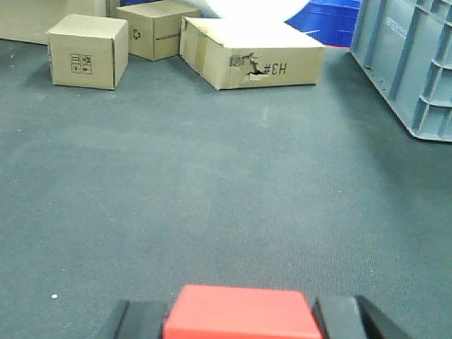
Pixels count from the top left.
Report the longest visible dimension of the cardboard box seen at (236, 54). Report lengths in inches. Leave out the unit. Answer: 12.5
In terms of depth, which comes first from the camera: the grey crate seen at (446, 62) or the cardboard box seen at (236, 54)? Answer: grey crate
